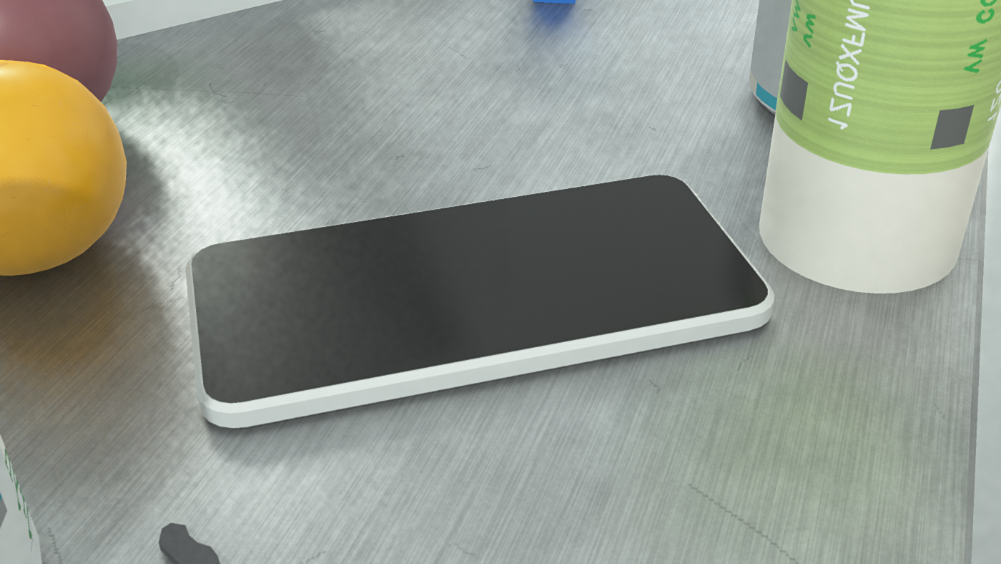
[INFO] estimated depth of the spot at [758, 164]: 38.7 cm
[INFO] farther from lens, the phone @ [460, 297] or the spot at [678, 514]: the phone @ [460, 297]
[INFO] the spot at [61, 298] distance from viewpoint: 33.0 cm
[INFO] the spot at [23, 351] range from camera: 31.1 cm
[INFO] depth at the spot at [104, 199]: 32.5 cm
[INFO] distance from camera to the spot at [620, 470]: 27.2 cm
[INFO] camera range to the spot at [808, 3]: 29.8 cm
